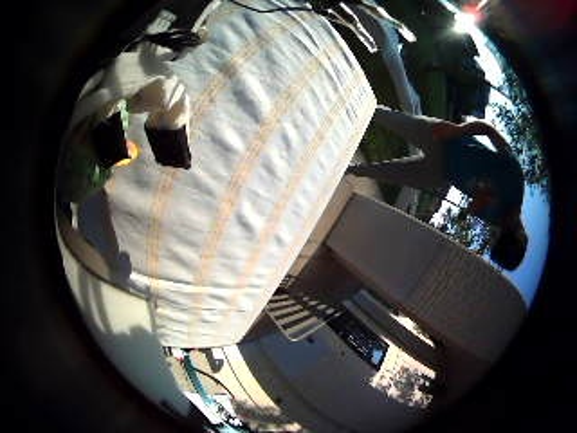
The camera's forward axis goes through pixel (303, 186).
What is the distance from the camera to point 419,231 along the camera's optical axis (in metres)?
1.06

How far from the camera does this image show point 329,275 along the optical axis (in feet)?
7.65

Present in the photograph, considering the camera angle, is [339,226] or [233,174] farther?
[339,226]

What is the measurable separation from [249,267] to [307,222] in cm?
11.3

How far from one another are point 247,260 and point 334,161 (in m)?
0.19

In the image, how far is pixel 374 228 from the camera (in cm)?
140.0

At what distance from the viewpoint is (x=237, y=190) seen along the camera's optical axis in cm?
13.1

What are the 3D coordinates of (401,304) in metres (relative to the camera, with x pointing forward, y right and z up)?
(0.911, 1.013, -1.054)

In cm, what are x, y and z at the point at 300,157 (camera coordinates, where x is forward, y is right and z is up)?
(16.3, 0.0, 5.1)

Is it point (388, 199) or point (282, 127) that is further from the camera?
point (388, 199)

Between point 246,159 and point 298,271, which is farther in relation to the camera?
point 298,271

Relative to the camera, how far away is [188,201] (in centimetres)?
10.4

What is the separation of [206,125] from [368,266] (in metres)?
1.66

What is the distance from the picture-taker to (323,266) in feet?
6.64

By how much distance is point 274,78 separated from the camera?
106 millimetres

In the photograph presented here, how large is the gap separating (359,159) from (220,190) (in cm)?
159.8

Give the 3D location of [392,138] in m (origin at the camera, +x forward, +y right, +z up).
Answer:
(1.820, 1.498, 0.994)

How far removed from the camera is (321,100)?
147 mm

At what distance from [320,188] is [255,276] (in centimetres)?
17.4

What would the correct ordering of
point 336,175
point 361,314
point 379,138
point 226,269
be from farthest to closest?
point 361,314 > point 379,138 > point 336,175 > point 226,269

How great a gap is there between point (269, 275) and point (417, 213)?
6091mm

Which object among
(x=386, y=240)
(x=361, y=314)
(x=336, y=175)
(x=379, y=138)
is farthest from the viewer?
(x=361, y=314)

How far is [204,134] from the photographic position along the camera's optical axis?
94mm
